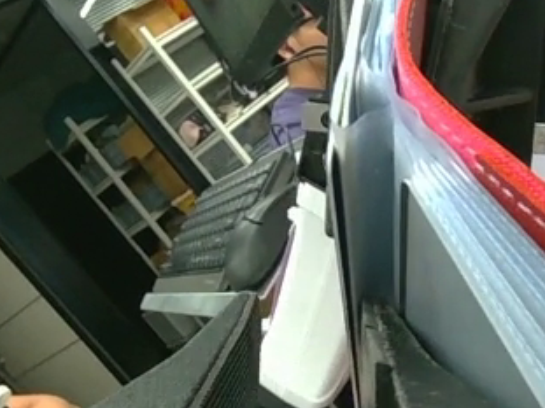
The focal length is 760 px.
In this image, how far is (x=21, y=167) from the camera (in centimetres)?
441.5

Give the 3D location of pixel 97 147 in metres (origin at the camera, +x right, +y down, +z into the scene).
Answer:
(-1.038, -0.335, 4.657)

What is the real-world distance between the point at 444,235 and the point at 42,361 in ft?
14.32

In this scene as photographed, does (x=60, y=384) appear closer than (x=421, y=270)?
No

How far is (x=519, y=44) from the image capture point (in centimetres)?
20.9

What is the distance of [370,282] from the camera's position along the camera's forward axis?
14.0 cm

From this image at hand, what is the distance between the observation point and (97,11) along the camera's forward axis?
14.685ft

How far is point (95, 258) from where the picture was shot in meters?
4.41

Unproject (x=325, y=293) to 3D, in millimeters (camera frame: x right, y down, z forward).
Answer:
(31, 50, 421)

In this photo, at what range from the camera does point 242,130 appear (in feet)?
14.44

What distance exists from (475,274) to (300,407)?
1.248 feet

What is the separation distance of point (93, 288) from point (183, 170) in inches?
33.80

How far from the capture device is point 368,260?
139mm

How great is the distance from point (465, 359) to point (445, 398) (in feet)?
0.06

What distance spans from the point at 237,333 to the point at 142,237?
4.66 meters

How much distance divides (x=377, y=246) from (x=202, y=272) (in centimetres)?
60.9

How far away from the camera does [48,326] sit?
160.56 inches

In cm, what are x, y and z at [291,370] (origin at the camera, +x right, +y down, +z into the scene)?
(1.3, 10.0, 45.1)

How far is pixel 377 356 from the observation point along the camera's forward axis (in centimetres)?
10.7
